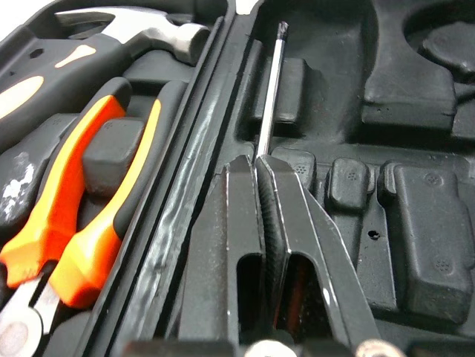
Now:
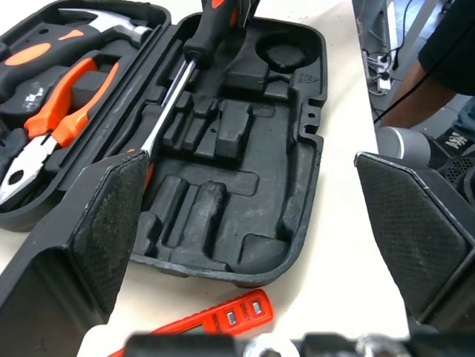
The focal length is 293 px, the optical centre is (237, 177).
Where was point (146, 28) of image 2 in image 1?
[197, 27]
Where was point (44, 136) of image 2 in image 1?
[35, 283]
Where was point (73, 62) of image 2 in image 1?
[83, 104]
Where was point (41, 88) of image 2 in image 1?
[30, 166]
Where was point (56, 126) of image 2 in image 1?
[59, 254]
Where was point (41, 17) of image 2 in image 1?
[31, 30]
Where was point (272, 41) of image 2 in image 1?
[425, 21]
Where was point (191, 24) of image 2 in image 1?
[272, 10]
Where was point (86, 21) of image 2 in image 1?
[99, 27]
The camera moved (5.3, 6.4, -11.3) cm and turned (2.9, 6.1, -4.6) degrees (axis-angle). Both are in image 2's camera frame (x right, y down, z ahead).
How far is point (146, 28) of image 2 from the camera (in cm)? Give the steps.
Match in image 1: (197, 27)
Lens distortion: small
Corrected for the turn = (197, 27) rotated by (-2.9, -6.1, 4.6) degrees = (178, 39)
Disparity in x = 178 - 146 = 32 px
Pixels from centre = 178 - 237 = -59 px
Depth = (focal length * move right - pixels from centre * move ahead) / disparity = (293 * 5.3 - (-59) * (-11.3)) / 32 = (1552.9 - 666.7) / 32 = 886.2 / 32 = 27.7 cm
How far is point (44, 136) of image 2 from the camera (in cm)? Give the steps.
Match in image 1: (35, 283)
Lens distortion: small
Corrected for the turn = (35, 283) rotated by (-2.9, -6.1, 4.6) degrees = (-29, 291)
Disparity in y = 291 - 136 = 155 px
Pixels from centre = 291 - 177 = 114 px
Depth = (focal length * move down - pixels from centre * move ahead) / disparity = (293 * 6.4 - 114 * (-11.3)) / 155 = (1875.2 - (-1288.2)) / 155 = 3163.4 / 155 = 20.4 cm
